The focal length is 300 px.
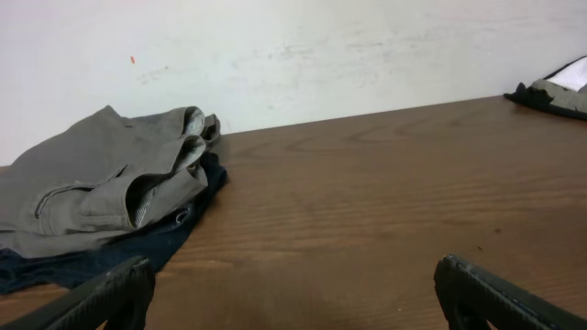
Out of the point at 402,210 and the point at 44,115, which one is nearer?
the point at 402,210

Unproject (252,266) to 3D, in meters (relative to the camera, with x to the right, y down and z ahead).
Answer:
(-0.046, 0.106, 0.314)

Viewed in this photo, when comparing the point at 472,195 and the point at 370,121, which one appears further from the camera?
the point at 370,121

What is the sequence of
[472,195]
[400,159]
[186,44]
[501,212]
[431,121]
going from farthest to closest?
[431,121] > [186,44] > [400,159] > [472,195] > [501,212]

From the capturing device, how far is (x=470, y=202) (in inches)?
14.39

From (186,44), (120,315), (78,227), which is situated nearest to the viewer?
(120,315)

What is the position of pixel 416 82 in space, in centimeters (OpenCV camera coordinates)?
(25.0, -17.4, 61.6)

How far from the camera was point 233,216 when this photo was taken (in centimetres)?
38.5

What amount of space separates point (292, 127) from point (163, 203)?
34.3cm

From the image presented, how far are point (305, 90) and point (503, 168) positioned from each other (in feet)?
1.189

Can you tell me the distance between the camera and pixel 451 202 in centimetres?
36.9

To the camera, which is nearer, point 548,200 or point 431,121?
point 548,200

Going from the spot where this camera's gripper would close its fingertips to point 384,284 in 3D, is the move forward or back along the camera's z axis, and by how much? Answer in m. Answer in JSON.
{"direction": "forward", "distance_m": 0.184}

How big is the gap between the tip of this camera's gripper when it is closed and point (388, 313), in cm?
20.1

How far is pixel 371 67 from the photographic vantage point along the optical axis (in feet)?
1.935

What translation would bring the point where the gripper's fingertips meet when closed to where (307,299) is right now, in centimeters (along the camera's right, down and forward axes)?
(1.1, 9.0, 17.9)

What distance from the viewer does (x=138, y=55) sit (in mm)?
525

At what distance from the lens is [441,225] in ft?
1.106

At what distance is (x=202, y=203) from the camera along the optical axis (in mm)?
383

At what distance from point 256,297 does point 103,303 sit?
229mm

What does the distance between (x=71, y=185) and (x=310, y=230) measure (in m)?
0.275

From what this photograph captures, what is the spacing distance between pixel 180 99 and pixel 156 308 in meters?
0.404

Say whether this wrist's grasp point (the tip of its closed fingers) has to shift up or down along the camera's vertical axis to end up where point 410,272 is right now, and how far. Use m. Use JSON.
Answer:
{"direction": "down", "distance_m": 0.070}

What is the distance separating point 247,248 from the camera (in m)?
0.335

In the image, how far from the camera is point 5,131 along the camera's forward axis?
55.8cm

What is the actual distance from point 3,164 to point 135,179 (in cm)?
51.5

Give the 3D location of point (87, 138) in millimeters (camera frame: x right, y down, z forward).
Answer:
(-309, -40, 436)
